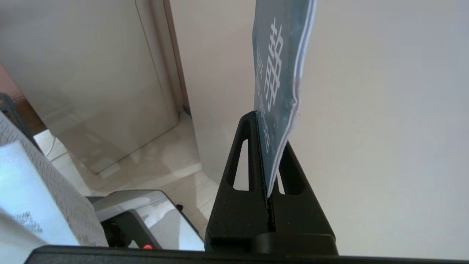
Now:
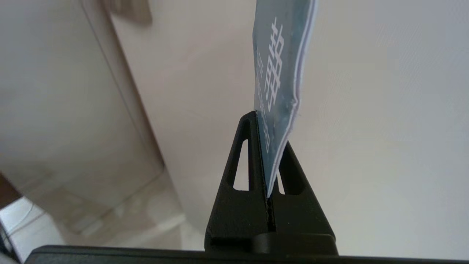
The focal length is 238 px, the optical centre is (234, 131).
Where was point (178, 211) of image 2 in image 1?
[194, 161]
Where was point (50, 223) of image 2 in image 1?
[71, 161]
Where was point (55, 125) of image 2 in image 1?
[77, 57]
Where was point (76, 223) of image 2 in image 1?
[95, 164]
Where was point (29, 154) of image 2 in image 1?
[52, 85]
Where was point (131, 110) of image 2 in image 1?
[151, 52]
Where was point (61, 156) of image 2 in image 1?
[82, 92]
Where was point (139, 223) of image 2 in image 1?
[155, 169]
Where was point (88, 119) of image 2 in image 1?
[109, 56]
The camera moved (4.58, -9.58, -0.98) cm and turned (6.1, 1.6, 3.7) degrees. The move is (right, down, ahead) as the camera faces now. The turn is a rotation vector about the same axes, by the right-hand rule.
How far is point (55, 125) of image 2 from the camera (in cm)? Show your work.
In image 1: (77, 57)
Lens distortion: small
Corrected for the turn = (77, 57) rotated by (-6.1, -1.6, -3.7) degrees = (68, 93)
Shift in y = 93 - 125 = -32 px
Pixels from centre = 93 - 131 = -38 px
Depth = (focal length × move down - pixels from centre × move ahead) / shift = (238 × (-9.58) - (-38) × (-0.98)) / (-32) = (-2280.04 - 37.24) / (-32) = -2317.28 / (-32) = 72.4 cm
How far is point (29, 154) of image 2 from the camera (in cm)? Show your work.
In image 1: (52, 85)
Lens distortion: small
Corrected for the turn = (52, 85) rotated by (-6.1, -1.6, -3.7) degrees = (42, 122)
Shift in y = 122 - 154 = -32 px
Pixels from centre = 122 - 131 = -9 px
Depth = (focal length × move down - pixels from centre × move ahead) / shift = (238 × (-9.58) - (-9) × (-0.98)) / (-32) = (-2280.04 - 8.82) / (-32) = -2288.86 / (-32) = 71.5 cm
